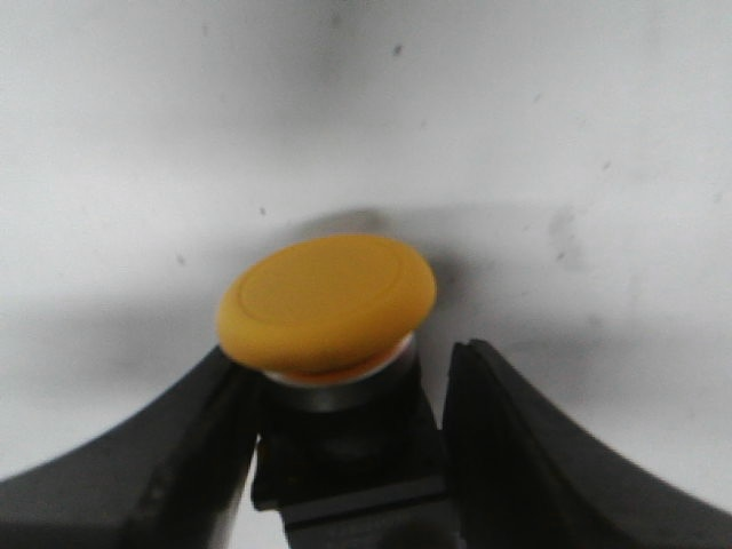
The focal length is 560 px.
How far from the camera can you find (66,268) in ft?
0.415

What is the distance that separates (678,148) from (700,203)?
15 mm

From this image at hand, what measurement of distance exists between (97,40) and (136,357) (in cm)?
7.1

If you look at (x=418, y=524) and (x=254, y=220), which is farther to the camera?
(x=254, y=220)

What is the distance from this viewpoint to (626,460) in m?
0.078

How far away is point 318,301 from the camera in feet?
0.333

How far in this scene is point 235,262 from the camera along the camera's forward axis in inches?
5.08

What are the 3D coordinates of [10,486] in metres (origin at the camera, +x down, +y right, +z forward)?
(0.027, -0.040, 0.064)

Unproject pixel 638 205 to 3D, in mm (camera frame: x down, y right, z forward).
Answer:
(-10, 63, 131)

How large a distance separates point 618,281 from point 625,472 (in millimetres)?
72

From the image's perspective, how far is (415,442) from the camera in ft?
0.356

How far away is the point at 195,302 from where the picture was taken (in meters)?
0.131

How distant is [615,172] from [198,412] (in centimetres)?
10.2

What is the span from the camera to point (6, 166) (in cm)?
11.9

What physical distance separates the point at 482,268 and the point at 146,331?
0.264 ft

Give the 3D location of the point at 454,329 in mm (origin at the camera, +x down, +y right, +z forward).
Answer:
(20, 22, 139)

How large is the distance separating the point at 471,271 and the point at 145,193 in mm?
76

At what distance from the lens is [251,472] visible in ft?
0.401

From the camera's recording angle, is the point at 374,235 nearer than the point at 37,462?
Yes

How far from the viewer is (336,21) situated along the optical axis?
0.370 ft

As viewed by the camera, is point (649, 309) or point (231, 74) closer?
point (231, 74)
